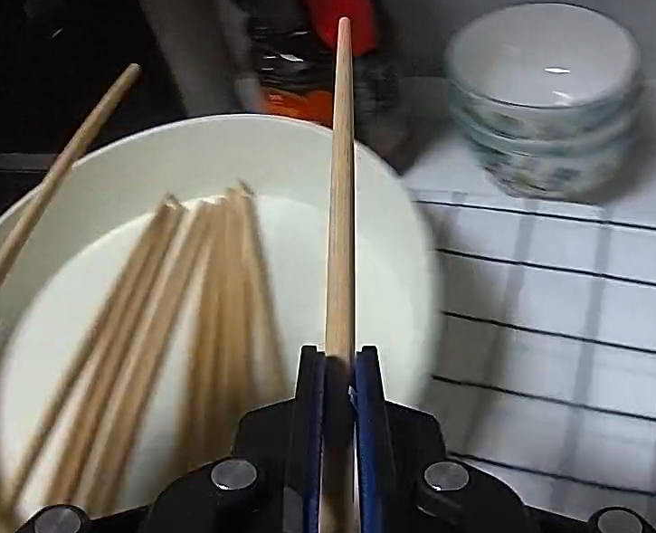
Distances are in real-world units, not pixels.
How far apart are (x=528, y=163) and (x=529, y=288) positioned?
70 millimetres

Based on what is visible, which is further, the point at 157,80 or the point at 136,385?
the point at 157,80

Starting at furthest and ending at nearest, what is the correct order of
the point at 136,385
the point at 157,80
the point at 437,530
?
1. the point at 157,80
2. the point at 136,385
3. the point at 437,530

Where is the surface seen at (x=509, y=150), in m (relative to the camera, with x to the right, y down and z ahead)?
(0.102, -0.064, 0.296)

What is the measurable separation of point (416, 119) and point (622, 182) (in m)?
0.17

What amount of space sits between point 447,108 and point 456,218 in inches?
4.72

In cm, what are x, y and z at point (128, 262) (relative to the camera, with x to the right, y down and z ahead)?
(-12.7, -0.1, 34.0)

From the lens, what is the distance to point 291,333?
0.940 ft

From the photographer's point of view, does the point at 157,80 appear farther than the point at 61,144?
No

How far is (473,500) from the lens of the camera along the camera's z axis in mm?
75

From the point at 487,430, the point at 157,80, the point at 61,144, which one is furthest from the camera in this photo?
the point at 61,144

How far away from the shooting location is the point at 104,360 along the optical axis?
0.29 meters

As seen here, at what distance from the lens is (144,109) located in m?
0.42

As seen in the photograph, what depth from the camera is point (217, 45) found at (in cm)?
43.9

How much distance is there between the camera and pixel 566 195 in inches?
12.27

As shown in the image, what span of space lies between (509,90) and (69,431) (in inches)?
11.95

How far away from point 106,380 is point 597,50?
34.0cm

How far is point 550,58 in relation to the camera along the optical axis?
306mm

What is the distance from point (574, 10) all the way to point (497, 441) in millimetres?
263

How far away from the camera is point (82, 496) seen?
0.24 meters

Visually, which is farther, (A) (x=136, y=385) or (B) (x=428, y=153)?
(B) (x=428, y=153)

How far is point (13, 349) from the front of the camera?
0.32 meters

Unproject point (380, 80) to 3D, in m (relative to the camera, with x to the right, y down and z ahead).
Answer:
(0.032, -0.115, 0.330)
